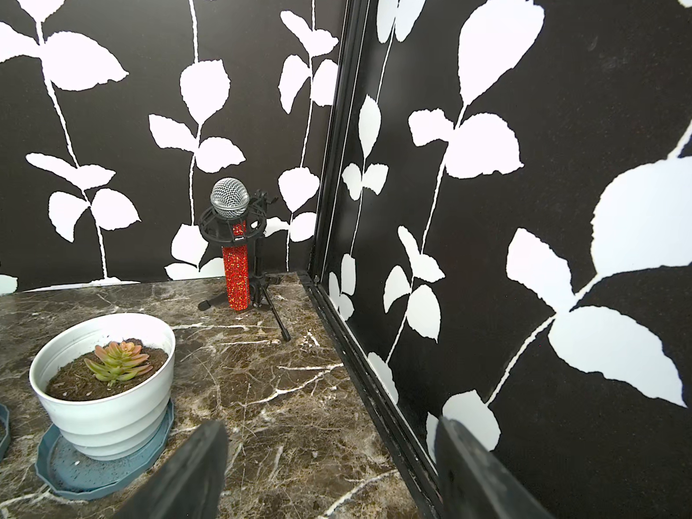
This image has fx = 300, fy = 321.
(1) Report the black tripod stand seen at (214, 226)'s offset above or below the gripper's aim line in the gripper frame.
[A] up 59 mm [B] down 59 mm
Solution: [B]
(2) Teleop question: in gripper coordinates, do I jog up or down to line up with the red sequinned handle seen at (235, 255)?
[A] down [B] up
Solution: [A]
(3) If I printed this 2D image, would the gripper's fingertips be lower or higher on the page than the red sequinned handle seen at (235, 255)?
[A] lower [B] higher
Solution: [A]
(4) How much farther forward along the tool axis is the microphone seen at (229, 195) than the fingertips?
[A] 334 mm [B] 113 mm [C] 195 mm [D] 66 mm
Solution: [A]
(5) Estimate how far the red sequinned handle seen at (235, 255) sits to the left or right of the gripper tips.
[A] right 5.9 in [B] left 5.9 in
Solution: [B]
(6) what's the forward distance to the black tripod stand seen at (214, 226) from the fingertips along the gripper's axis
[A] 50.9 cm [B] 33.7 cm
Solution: [B]
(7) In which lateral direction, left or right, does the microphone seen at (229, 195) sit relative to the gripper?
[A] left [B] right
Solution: [A]
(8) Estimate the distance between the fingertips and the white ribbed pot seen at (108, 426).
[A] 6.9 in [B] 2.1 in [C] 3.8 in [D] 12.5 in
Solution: [D]
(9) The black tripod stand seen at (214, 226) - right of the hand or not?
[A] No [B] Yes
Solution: [A]
